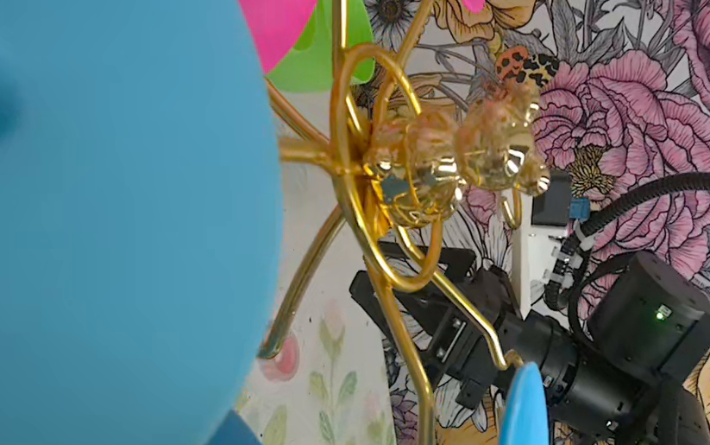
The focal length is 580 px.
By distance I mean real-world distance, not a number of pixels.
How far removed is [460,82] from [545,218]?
542mm

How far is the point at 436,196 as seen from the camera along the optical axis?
16.5 centimetres

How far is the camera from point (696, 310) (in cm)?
31.8

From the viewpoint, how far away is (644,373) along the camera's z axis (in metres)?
0.343

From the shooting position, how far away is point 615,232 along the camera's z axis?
2.443 feet

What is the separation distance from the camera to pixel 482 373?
348mm

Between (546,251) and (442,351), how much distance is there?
0.293 feet

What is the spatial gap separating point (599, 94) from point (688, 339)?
0.508 m

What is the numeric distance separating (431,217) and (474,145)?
2.6 cm

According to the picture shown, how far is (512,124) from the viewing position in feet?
0.495

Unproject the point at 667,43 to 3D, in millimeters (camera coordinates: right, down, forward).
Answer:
(417, -227, 717)

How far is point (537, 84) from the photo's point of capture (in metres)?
0.799

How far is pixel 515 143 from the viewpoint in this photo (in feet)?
0.495

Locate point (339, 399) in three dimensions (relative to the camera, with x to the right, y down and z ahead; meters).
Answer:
(-0.013, 0.191, 0.688)

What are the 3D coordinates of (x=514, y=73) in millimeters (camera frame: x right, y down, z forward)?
(231, -200, 815)

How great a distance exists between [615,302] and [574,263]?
3.7 centimetres

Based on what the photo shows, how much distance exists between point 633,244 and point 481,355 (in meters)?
0.494

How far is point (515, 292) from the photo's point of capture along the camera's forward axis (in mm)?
362
